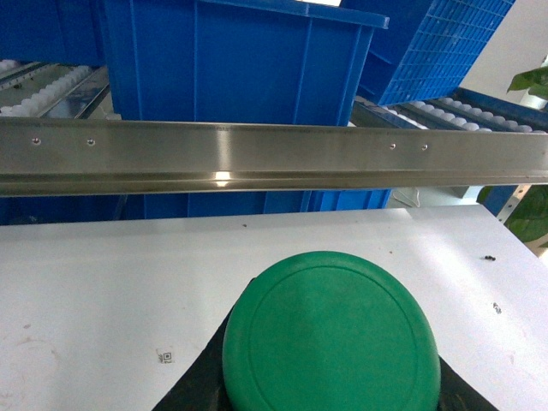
Q1. How far from the camera would you say the surface at (362,266) is (meters)? Number only.
A1. 0.073

Q2. Need the farther of the surface at (500,246) and the surface at (121,282) from the camera.
A2. surface at (500,246)

Q3. What's the extra depth of the surface at (246,22) beyond the surface at (425,330) (meters)? Number only.
A3. 0.321

Q4. what is distance of the surface at (11,306) to the camera
Measure in meters. Number only.
A4. 0.388

Q5. what is distance of the surface at (76,271) to the camera
Measure in meters. Number only.
A5. 0.436

